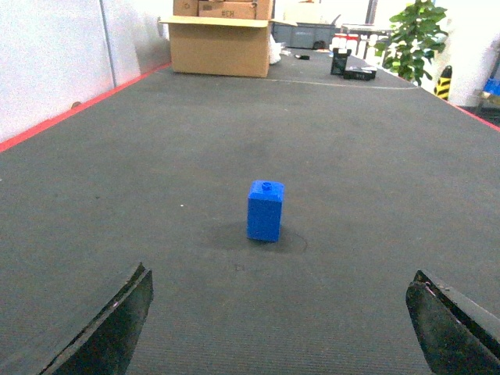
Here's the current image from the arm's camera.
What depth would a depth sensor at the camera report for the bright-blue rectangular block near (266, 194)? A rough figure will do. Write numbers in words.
Forty-one centimetres
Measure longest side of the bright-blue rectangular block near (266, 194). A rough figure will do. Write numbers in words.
Eight centimetres
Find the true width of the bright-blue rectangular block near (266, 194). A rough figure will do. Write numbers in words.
Four centimetres
